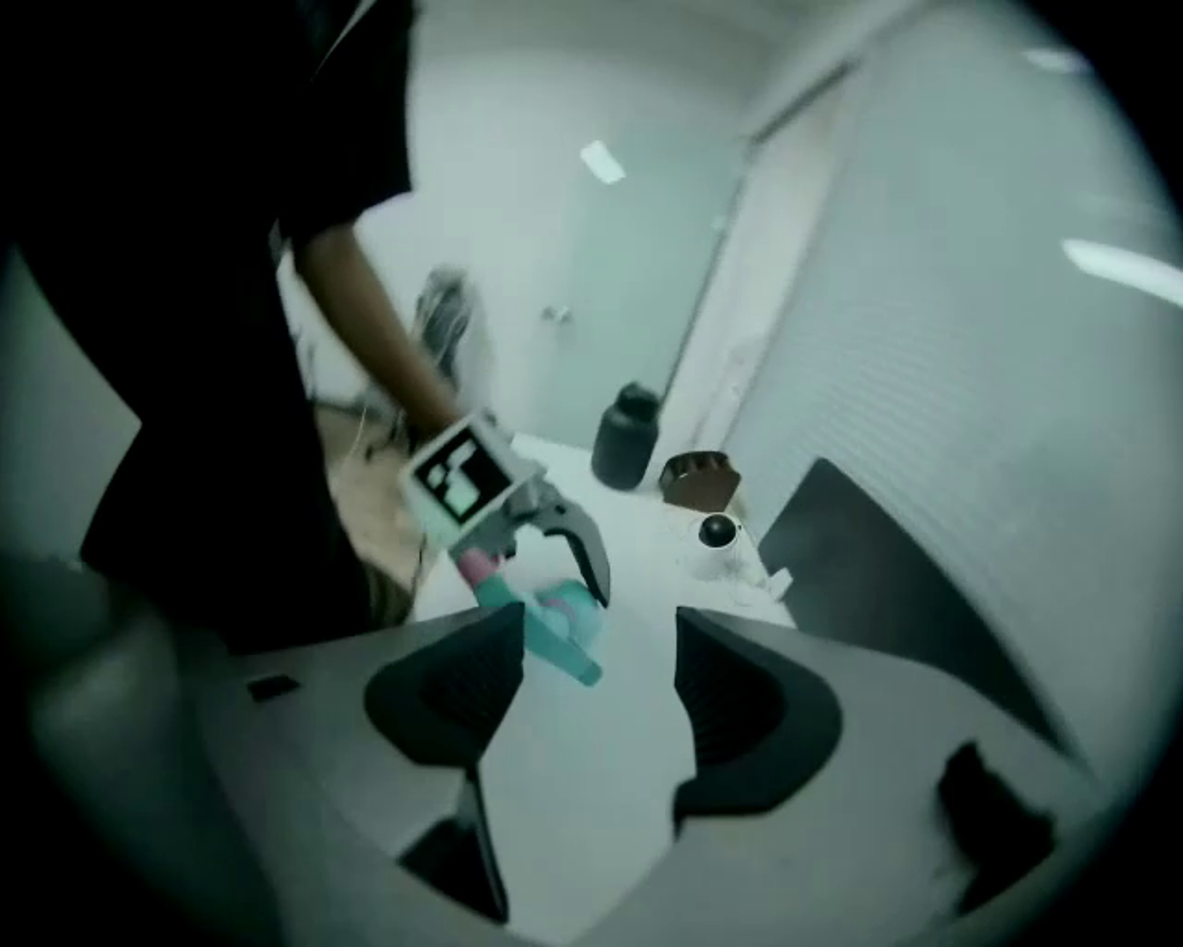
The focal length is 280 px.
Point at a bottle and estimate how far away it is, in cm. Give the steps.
Position in the image: (625, 439)
Edge pixels: (611, 484), (642, 390)
Size in pixels = √((642 - 611)² + (484 - 390)²) = 99 px
Real size ≈ 22.4 cm
Distance from the camera = focal length × real size / size in pixels = 280 × 22.4 / 99 = 63.4 cm
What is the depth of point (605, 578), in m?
0.240
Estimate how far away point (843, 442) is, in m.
0.392
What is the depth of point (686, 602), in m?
0.410
